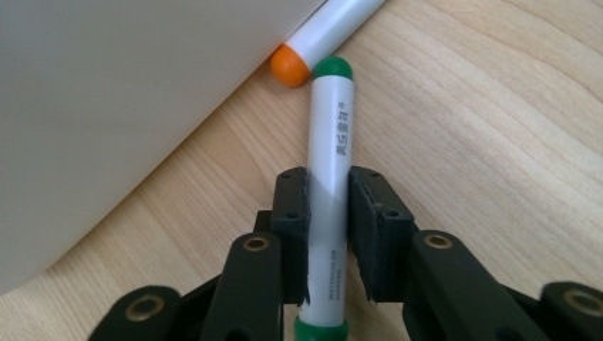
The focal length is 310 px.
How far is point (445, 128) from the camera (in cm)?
11.1
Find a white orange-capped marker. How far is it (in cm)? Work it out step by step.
Location: (323, 34)
Edge pixels: (309, 19), (338, 47)
Span in pixels = sqrt((338 - 309)^2 + (47 - 19)^2) = 40 px
Actual span ≈ 1.4 cm
Distance = focal length * actual span / span in pixels = 310 * 1.4 / 40 = 10.8 cm
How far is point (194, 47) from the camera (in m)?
0.085
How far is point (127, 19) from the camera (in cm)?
6.6
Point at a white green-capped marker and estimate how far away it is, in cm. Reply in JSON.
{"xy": [327, 162], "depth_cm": 8.7}
